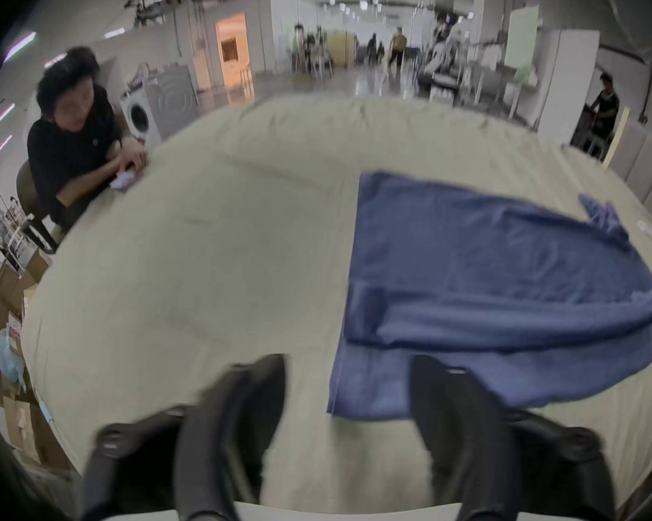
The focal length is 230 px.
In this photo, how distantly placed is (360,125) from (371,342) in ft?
1.473

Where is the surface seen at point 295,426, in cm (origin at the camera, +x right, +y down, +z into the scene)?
(-2.3, 11.3, 12.9)

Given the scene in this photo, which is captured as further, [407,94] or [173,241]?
[407,94]

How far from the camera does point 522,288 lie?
16.6 centimetres

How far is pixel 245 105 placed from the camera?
0.721 meters

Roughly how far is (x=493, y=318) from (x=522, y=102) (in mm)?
4555

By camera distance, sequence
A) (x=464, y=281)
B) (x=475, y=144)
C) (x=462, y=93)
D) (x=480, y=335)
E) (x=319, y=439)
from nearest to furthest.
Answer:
(x=319, y=439), (x=480, y=335), (x=464, y=281), (x=475, y=144), (x=462, y=93)

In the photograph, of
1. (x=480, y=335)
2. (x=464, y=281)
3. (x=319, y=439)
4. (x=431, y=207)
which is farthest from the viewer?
(x=431, y=207)

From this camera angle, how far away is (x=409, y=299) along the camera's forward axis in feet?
0.575

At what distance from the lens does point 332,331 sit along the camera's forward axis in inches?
6.69

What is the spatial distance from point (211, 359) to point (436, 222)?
0.259 meters

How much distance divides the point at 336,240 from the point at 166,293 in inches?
7.59

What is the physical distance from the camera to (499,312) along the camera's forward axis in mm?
150

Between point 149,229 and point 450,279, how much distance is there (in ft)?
1.328

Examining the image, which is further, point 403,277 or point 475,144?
point 475,144

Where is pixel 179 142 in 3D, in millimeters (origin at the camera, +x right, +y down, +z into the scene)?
(-471, -363, 562)

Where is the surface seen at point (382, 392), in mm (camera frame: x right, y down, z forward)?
(36, 90, 135)

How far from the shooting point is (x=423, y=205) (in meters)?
0.250

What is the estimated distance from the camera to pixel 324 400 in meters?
0.139

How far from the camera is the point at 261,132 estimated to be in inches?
18.42

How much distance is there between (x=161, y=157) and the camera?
510mm

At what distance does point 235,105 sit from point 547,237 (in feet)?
3.530

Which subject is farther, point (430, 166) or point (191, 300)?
point (430, 166)
